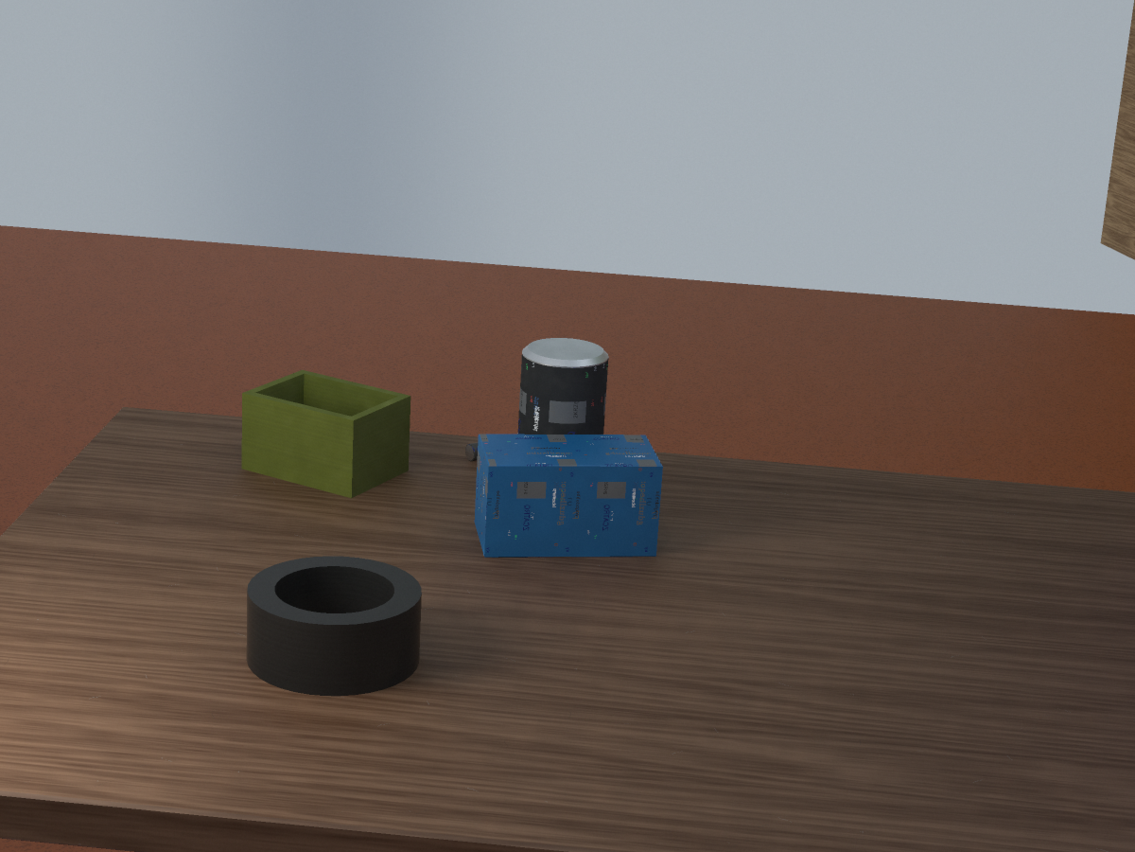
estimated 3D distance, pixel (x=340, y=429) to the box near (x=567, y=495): 0.20 m.
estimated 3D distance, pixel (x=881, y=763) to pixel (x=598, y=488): 0.35 m.
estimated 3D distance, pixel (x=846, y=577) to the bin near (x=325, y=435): 0.41 m.
